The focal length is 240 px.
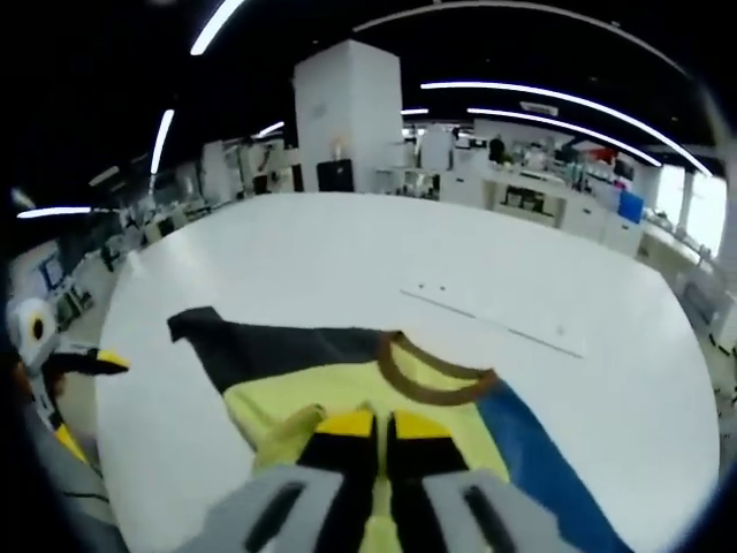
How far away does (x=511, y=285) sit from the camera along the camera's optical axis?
0.389 m

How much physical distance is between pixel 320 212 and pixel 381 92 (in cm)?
253.0

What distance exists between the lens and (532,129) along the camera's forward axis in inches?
164.51

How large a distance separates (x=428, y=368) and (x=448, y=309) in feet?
0.395

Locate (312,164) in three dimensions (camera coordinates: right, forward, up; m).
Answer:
(-0.826, 2.592, 1.681)

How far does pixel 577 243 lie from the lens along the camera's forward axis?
0.560m

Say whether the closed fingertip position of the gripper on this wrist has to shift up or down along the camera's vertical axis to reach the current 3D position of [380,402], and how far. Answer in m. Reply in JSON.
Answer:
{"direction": "down", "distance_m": 0.046}

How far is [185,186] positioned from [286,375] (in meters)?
6.213

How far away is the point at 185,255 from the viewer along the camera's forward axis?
67.9 centimetres

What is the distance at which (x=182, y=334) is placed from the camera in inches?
12.28

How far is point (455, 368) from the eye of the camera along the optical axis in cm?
25.4

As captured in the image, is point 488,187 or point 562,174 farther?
point 562,174

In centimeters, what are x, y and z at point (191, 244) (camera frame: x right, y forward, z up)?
(-78.7, 77.6, 23.0)

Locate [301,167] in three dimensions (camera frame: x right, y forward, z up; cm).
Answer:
(-104.7, 278.6, 177.0)

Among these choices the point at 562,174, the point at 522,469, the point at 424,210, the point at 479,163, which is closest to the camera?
the point at 522,469

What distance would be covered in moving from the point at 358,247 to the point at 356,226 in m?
0.164

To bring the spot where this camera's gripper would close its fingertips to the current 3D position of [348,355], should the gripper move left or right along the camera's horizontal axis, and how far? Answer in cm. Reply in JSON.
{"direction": "left", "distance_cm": 4.7}

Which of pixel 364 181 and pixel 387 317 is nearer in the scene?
pixel 387 317

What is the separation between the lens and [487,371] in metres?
0.242

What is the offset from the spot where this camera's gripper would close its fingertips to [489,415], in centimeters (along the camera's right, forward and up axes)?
(9.5, 6.9, -5.6)

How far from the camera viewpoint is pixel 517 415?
0.625 ft

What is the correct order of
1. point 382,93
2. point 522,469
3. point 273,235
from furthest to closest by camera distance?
point 382,93 → point 273,235 → point 522,469

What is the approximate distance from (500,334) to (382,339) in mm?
158

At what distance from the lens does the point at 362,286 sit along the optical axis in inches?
16.15

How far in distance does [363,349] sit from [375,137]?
9.349 feet

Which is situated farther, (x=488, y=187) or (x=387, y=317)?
(x=488, y=187)

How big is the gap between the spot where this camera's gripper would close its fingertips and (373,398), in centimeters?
11.0
